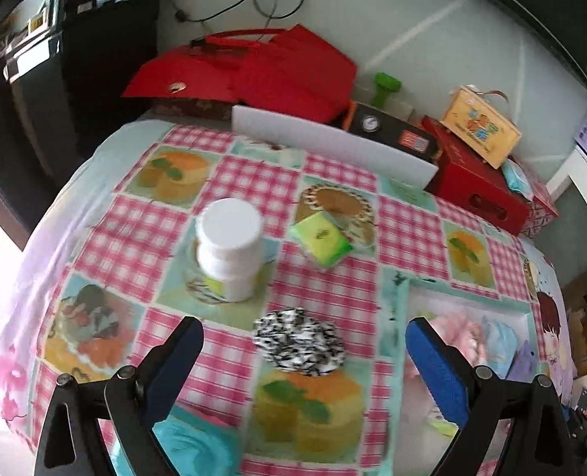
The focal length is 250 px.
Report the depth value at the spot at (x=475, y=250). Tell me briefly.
Approximately 35.0 cm.
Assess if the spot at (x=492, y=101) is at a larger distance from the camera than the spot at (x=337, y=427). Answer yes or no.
yes
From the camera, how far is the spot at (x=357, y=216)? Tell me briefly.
33.9 cm.
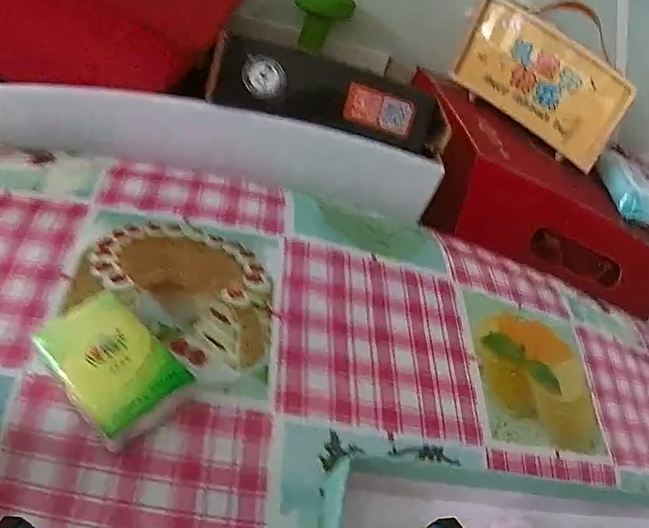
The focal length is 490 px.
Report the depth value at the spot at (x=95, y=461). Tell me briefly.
Approximately 17.3 cm.
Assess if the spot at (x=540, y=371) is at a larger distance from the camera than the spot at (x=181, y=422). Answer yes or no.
yes
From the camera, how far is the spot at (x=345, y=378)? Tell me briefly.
24.6 cm.
